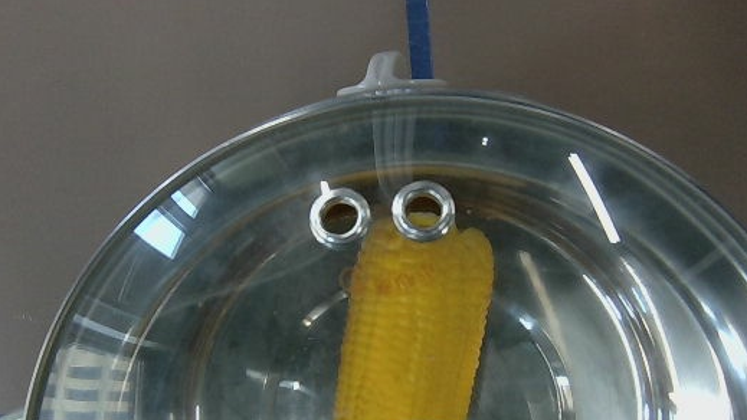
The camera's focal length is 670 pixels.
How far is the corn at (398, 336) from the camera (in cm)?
24.0
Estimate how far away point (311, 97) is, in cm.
31.4
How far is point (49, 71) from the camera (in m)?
0.321
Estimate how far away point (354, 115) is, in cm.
19.7
